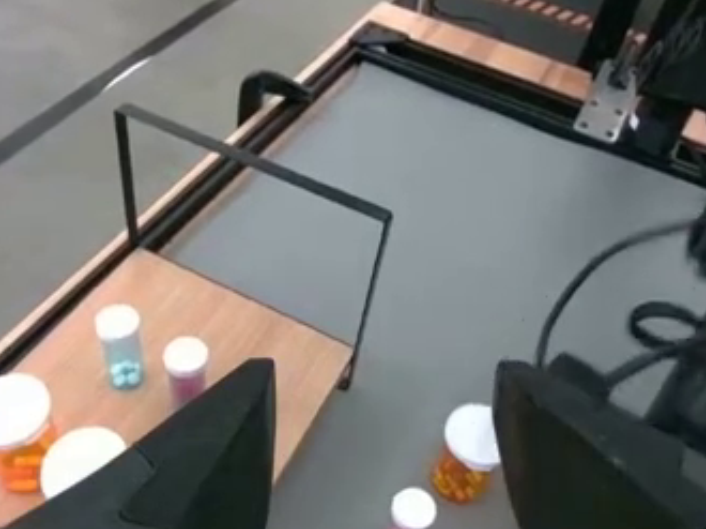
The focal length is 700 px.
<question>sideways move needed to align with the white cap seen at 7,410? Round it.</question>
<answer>0.18 m left, approximately.</answer>
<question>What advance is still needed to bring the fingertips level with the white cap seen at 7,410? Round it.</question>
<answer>I'd say 0.22 m.</answer>
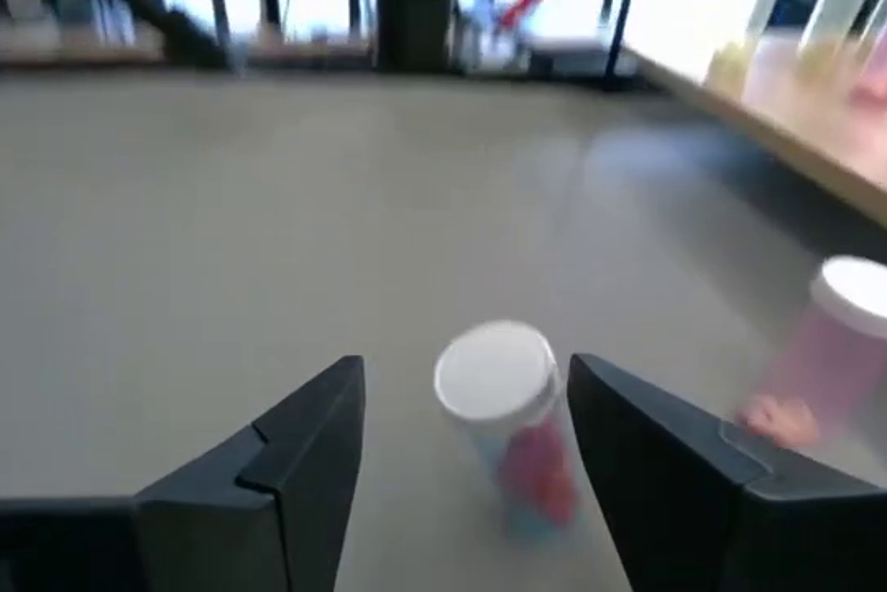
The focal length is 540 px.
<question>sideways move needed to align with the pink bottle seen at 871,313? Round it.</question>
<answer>0.11 m right, approximately.</answer>
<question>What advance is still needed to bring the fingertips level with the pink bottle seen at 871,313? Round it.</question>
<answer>I'd say 0.03 m.</answer>
